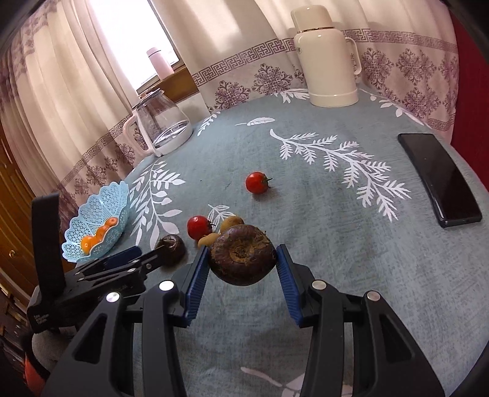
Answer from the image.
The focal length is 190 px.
Question: Let's figure out how wide the dark brown round fruit at [243, 255] is. Measure in metres. A rough figure will do.
Answer: 0.04 m

Question: From where this photo was taken, how far away is the red tomato at [199, 226]? Measure in metres. A rough figure will do.
Answer: 0.21 m

Question: Please give distance of the dark brown round fruit at [243, 255] from the red tomato at [199, 226]. Measure in metres. A rough figure will do.
Answer: 0.12 m

Question: what depth is the dark brown round fruit at [243, 255] at
Measure in metres. A rough figure will do.
Answer: 0.11 m

